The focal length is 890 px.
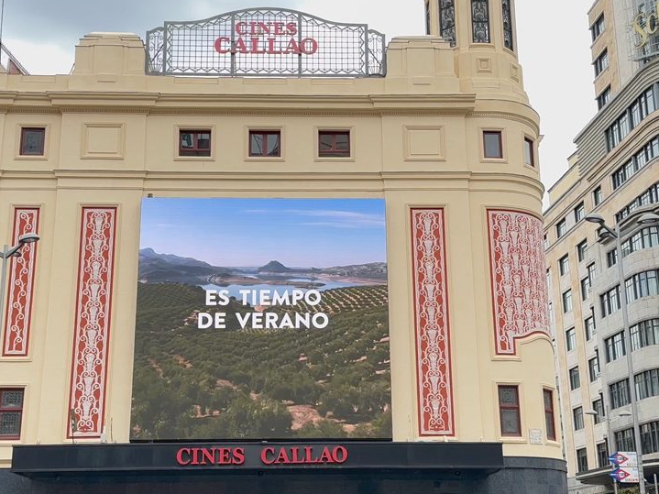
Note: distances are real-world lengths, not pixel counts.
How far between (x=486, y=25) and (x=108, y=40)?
52.8ft

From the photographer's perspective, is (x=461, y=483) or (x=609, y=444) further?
(x=609, y=444)

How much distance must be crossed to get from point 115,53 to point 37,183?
6.27 meters

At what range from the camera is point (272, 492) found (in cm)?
3209

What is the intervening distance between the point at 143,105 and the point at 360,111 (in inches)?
344

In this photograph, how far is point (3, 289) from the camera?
29122mm

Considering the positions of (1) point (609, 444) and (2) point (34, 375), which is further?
(1) point (609, 444)

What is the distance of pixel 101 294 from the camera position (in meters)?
33.7

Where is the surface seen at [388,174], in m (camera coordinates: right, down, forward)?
(2.33, -2.88, 35.61)

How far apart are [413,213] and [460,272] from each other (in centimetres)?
300

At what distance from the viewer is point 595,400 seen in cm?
7338

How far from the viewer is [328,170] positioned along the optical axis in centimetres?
3574

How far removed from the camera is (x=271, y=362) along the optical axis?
108 feet

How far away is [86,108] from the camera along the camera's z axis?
35636 millimetres

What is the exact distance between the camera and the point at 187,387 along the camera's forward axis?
32441mm

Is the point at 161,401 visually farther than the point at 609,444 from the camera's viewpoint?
No

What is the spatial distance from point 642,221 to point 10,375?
23.2 meters

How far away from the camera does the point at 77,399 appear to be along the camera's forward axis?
106ft

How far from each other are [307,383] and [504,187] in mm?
11202

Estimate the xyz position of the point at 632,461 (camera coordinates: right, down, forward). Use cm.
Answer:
(1017, 719, 3008)

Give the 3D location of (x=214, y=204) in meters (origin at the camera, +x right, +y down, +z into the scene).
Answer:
(-4.51, -1.66, 35.02)
